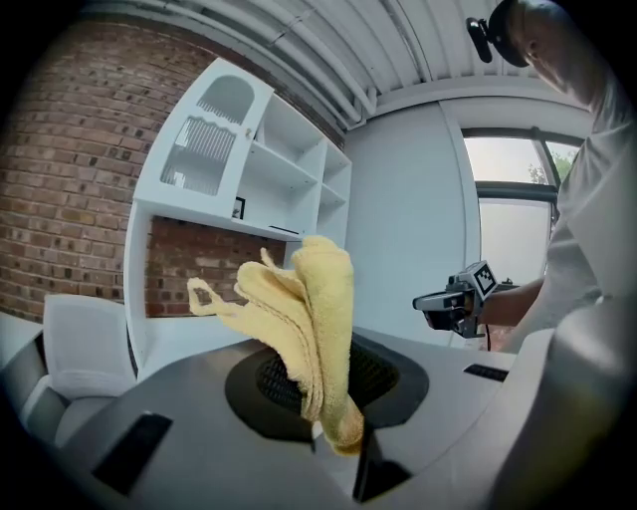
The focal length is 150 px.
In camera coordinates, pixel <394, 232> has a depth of 42.1 in.
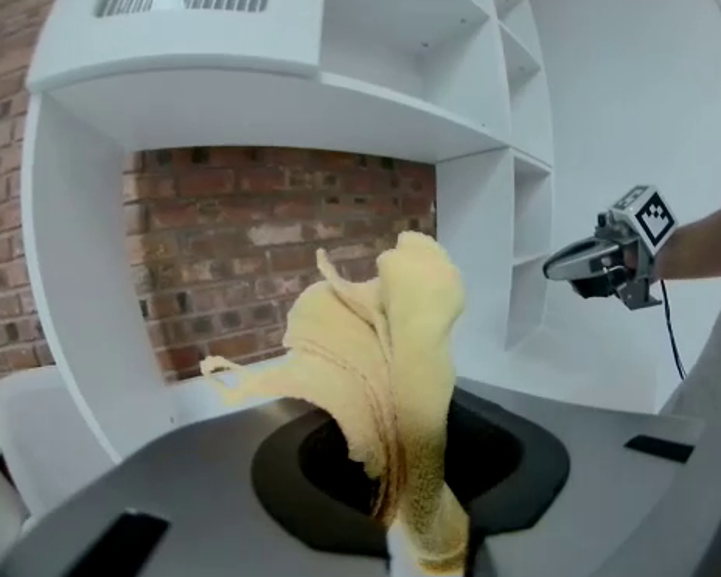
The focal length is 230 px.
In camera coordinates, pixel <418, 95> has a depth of 19.5 in.
